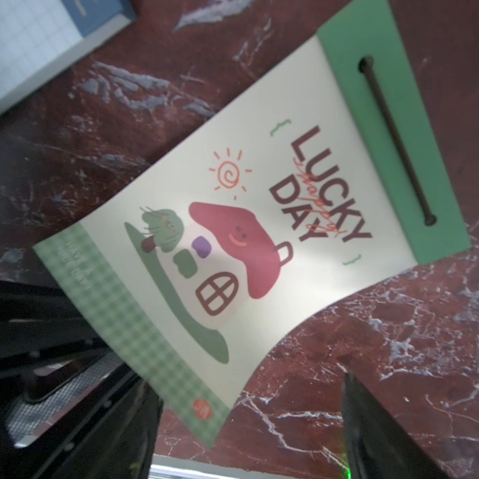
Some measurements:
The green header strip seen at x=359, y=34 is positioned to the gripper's right.
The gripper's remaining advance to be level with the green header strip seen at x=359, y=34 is 4cm.
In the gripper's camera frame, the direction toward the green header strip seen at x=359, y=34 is up.
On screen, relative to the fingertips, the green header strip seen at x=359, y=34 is higher.
